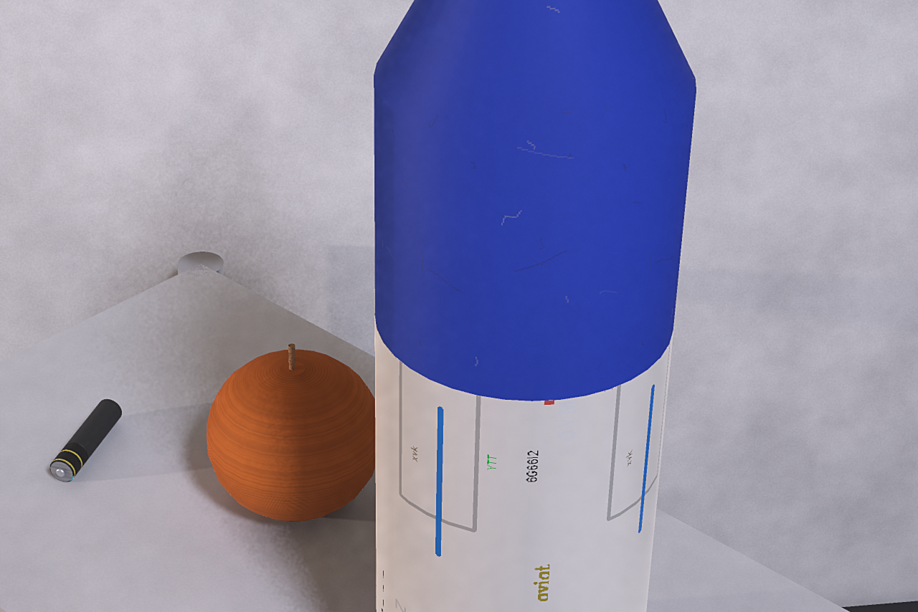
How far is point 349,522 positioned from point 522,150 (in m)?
0.275

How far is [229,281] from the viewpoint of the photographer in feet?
2.815

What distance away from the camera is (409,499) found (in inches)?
21.72

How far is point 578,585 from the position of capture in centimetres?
55.5

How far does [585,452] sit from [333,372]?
0.611 feet

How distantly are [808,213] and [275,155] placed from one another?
0.883ft

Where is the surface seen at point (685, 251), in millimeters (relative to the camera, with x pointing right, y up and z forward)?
(114, 27, 938)

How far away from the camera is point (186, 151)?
0.869 meters

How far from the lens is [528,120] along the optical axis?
472 mm

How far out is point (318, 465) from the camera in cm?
67.8

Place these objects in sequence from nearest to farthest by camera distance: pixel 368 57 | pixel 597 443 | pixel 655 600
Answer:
pixel 597 443 < pixel 655 600 < pixel 368 57

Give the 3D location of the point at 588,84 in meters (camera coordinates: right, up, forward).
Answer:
(0.033, 0.056, 0.474)

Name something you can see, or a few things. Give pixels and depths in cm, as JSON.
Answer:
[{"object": "battery", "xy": [85, 441], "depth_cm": 73.7}]

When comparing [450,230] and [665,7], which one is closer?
[450,230]

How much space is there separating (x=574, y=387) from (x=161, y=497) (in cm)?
26.1

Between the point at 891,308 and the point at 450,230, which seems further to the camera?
the point at 891,308

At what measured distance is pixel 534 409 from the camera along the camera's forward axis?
1.693ft

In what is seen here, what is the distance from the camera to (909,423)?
101.8 cm
